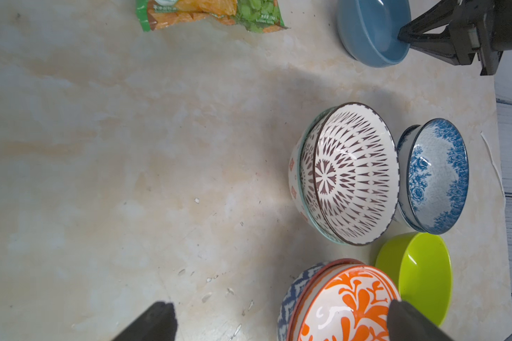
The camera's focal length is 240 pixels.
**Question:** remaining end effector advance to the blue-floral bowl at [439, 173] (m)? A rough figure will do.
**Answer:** That'd be 0.20 m.

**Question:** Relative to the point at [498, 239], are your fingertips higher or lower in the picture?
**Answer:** The fingertips are lower in the picture.

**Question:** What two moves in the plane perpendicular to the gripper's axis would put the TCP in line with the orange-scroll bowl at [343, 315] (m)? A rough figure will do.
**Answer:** Aligning the claw with the orange-scroll bowl at [343, 315] in gripper coordinates takes 0.07 m to the right and 0.14 m down.

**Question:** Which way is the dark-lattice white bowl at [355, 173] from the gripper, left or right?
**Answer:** Right for the dark-lattice white bowl at [355, 173].

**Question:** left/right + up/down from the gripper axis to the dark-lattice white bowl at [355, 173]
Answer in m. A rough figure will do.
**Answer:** It's 0.09 m to the right and 0.03 m down in the gripper's frame.

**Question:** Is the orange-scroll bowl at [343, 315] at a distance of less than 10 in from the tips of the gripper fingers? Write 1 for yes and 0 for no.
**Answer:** 1

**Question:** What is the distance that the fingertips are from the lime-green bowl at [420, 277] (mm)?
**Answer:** Approximately 299 mm.

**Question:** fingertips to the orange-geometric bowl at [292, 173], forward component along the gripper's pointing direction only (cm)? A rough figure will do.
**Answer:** 11 cm along the approach axis.

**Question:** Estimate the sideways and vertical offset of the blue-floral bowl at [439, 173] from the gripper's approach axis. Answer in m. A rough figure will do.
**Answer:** The alignment correction needed for the blue-floral bowl at [439, 173] in the end effector's frame is 0.21 m to the right and 0.05 m down.

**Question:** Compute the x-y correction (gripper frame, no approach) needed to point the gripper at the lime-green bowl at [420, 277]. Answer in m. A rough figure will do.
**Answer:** The sideways and vertical offset from the gripper's axis to the lime-green bowl at [420, 277] is 0.20 m to the right and 0.17 m down.

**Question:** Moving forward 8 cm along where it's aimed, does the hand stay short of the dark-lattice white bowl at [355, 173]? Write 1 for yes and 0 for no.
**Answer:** 1

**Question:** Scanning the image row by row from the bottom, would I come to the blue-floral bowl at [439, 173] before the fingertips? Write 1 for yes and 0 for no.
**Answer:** 0.

